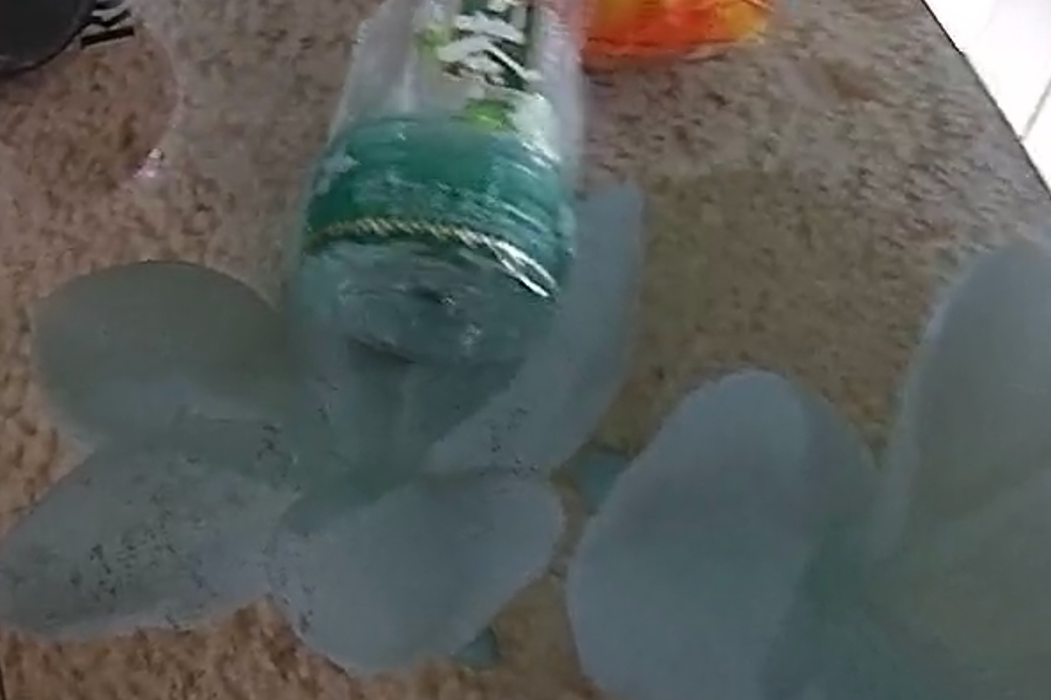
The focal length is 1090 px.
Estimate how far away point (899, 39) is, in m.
0.303
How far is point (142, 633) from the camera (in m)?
0.272
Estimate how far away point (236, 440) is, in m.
0.287
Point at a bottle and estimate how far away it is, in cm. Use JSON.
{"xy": [436, 202], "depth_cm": 22.9}
